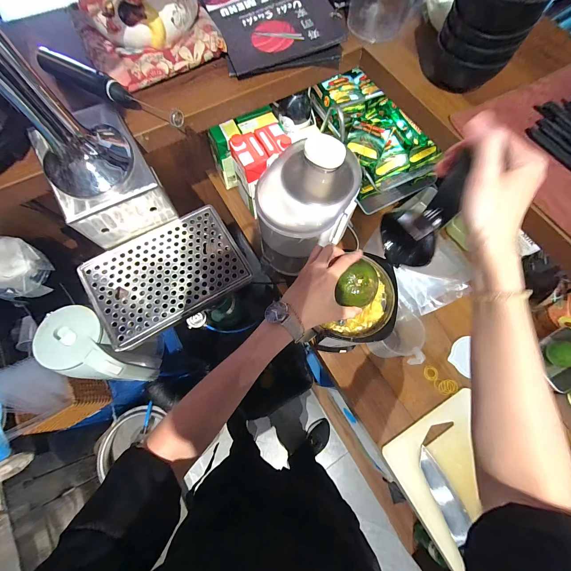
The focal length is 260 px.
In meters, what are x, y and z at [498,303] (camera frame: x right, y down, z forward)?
(0.197, 0.017, 0.239)

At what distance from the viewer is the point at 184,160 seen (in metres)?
0.73

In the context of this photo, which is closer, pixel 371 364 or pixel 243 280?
pixel 243 280

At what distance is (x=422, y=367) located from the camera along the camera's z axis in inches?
24.06

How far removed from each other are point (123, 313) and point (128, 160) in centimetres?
22.2

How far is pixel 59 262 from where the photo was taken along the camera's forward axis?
790mm

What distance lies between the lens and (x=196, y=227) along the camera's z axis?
446 mm

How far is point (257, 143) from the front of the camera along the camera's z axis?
573 mm

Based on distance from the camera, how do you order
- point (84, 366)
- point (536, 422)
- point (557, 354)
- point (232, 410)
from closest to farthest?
point (536, 422), point (232, 410), point (84, 366), point (557, 354)

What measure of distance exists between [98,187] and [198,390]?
301 mm

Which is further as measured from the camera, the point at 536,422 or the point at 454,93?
the point at 454,93

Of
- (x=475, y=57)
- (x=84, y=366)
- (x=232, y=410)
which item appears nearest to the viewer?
(x=232, y=410)

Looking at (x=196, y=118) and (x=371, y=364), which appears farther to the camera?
(x=371, y=364)

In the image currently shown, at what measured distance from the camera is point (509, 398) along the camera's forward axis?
234mm

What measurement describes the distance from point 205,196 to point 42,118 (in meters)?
0.58

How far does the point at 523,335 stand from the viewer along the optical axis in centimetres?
23.0

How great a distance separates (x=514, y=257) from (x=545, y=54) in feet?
1.85

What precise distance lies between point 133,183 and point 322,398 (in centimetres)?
120.5

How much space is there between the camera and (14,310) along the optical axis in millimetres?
751

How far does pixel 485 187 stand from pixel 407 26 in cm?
47.6

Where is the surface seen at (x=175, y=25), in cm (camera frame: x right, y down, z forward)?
(-17.2, -40.6, 40.5)

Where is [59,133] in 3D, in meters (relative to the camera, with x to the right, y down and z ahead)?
(-0.264, -0.178, 0.303)

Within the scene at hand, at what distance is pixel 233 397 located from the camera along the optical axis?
1.015ft
